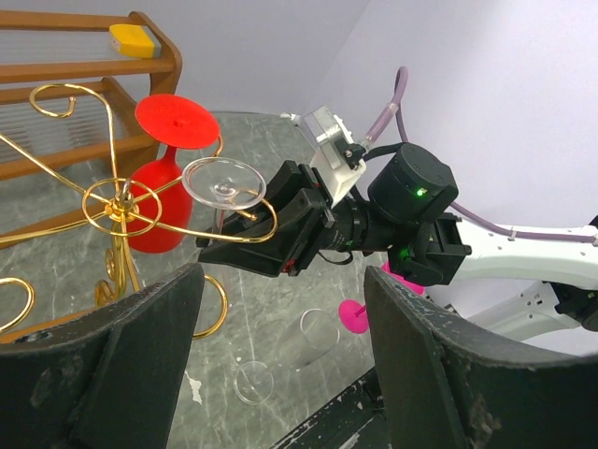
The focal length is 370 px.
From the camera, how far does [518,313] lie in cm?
51.4

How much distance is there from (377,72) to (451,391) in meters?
0.982

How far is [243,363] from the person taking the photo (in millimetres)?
586

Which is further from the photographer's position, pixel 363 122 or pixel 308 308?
pixel 363 122

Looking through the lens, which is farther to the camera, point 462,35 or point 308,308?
point 462,35

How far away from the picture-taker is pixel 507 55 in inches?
28.59

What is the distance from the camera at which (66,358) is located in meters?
0.066

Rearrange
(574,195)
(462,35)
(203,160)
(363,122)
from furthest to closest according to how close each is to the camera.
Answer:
(363,122), (462,35), (574,195), (203,160)

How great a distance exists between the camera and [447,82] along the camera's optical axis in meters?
0.822

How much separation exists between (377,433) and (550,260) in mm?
404

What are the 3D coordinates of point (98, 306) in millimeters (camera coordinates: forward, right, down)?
(406, -224, 89)

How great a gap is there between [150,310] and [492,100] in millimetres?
850

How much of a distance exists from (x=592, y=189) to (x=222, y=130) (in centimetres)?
80.1

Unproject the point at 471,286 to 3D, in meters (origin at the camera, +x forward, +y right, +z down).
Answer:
(0.876, 0.418, 0.144)

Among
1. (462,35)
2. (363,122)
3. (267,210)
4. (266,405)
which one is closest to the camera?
(267,210)

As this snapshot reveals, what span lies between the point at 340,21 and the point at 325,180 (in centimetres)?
76.7

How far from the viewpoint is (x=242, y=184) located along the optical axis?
12.41 inches

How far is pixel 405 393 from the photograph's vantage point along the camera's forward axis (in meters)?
0.101

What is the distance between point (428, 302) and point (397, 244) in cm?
30.2

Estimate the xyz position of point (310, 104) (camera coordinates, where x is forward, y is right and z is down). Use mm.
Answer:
(1129, 39, -379)

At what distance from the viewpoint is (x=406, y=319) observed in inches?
4.02

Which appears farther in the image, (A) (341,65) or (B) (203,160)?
(A) (341,65)

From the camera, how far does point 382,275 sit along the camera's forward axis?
0.473 ft
